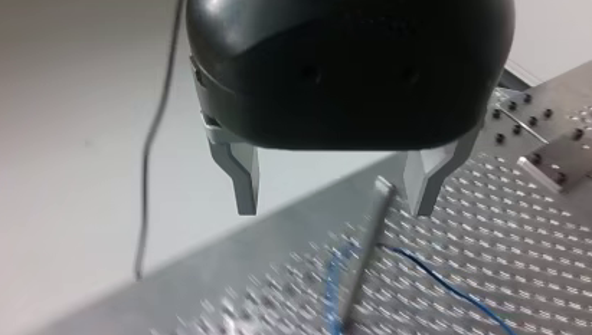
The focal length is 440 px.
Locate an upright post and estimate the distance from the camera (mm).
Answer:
(363, 262), 364 mm

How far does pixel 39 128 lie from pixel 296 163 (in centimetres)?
25.4

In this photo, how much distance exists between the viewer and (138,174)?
410mm

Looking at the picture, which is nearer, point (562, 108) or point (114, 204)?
point (114, 204)

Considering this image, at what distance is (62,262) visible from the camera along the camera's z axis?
0.34m

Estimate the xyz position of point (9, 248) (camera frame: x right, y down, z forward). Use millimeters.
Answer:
(-226, 64, 348)

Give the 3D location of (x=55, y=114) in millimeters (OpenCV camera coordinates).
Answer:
(-244, -54, 453)

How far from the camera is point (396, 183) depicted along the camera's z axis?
0.43 metres

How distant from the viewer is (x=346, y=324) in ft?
1.07

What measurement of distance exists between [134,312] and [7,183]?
0.18 metres

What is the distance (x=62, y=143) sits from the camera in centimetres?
42.8

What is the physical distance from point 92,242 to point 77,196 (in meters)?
0.05

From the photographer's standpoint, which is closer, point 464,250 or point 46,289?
point 46,289

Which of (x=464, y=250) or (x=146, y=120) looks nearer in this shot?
(x=464, y=250)

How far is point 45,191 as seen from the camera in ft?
1.27

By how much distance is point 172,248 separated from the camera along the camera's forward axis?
361mm

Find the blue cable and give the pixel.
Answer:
(442,282)

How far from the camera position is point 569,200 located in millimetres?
430

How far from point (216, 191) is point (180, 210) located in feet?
0.12
